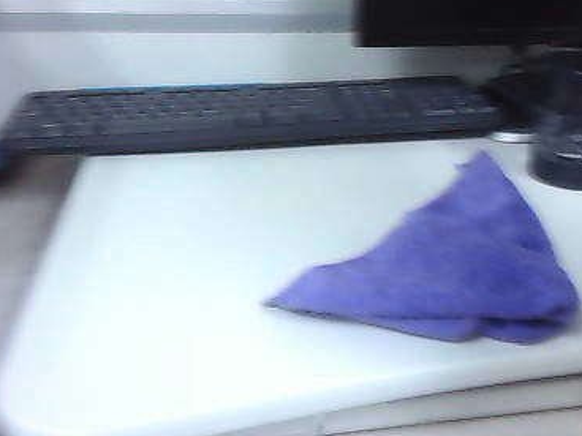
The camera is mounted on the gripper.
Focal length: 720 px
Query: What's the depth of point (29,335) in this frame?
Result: The depth is 404 mm.
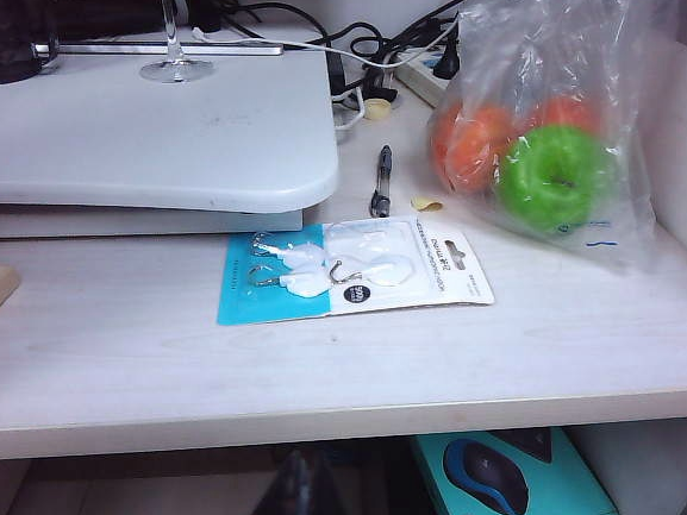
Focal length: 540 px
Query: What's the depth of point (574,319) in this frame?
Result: The depth is 350 mm.
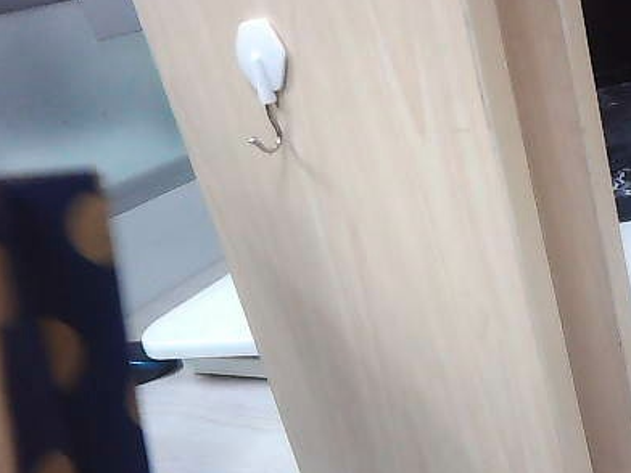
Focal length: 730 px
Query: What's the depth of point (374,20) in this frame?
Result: The depth is 273 mm.
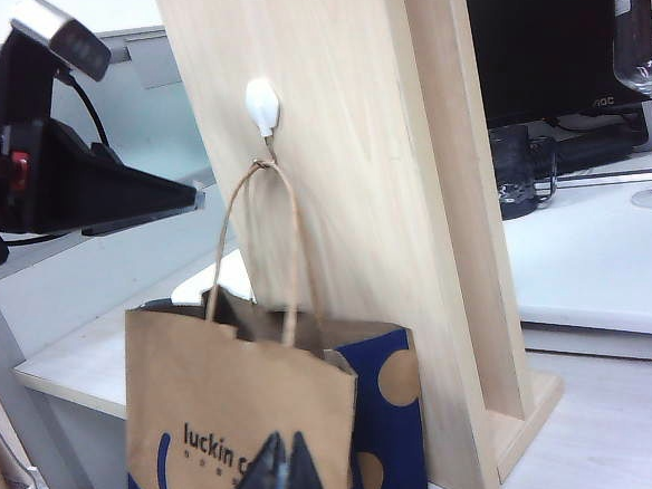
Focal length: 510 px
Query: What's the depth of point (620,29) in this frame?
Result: The depth is 469 mm.
